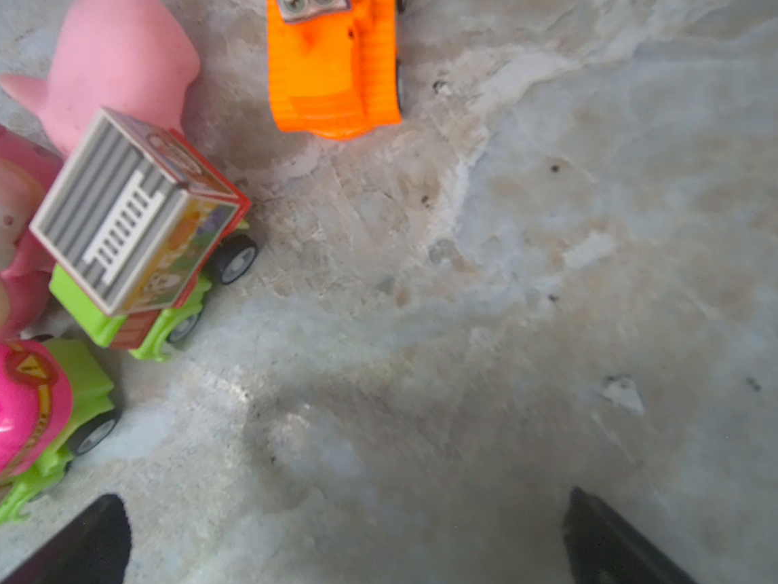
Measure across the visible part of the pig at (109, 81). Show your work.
Actual span ≈ 3.9 cm
Edges: (49, 136), (177, 22)
Span in pixels = √((177 - 49)² + (136 - 22)²) = 171 px
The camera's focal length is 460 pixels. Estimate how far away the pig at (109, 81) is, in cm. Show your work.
Depth = focal length × actual span / span in pixels = 460 × 3.9 / 171 = 10.5 cm
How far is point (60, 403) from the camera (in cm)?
10.8
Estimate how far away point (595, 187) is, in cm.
9.9
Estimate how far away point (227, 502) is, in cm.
12.2
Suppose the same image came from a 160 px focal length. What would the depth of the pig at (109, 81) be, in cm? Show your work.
Depth = focal length × actual span / span in pixels = 160 × 3.9 / 171 = 3.6 cm
